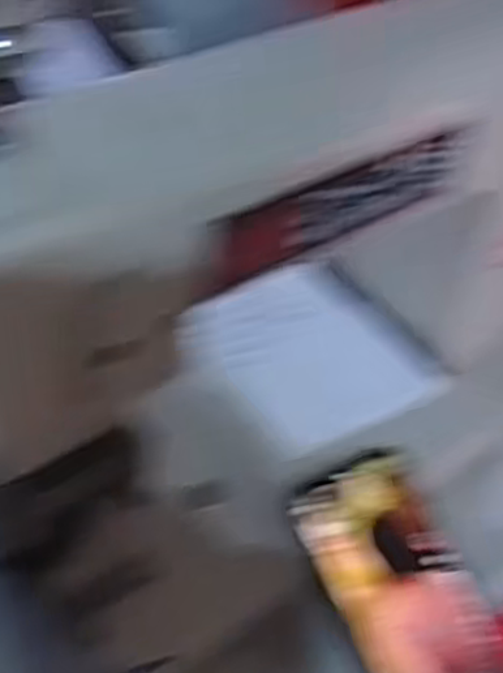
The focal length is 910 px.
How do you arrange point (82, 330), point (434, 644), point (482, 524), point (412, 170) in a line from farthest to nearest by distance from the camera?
point (482, 524) → point (434, 644) → point (412, 170) → point (82, 330)

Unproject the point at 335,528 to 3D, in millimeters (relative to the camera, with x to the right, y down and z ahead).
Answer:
(47, 109, 515)

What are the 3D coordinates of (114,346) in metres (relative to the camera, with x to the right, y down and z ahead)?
(-0.056, 0.004, 0.367)

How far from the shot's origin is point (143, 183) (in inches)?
13.70

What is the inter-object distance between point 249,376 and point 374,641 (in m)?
0.224

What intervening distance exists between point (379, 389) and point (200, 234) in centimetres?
30.4

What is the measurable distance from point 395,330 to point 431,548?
169mm

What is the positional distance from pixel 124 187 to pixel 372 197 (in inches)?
5.94

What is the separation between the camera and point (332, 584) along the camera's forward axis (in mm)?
504

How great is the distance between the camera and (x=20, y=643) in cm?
47.5

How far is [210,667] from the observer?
0.498m

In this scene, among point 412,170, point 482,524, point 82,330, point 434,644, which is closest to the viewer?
point 82,330

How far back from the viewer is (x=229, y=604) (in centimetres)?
49.5

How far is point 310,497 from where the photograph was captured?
523 millimetres

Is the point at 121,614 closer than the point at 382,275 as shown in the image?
Yes

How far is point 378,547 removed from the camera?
516mm

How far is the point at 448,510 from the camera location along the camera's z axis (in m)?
0.635

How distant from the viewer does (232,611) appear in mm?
494

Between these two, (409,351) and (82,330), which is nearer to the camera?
(82,330)

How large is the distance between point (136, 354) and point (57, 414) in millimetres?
41

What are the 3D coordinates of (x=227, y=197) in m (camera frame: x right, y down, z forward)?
(-0.010, -0.056, 0.371)

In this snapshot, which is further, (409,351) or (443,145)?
(409,351)

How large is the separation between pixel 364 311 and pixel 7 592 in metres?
0.315
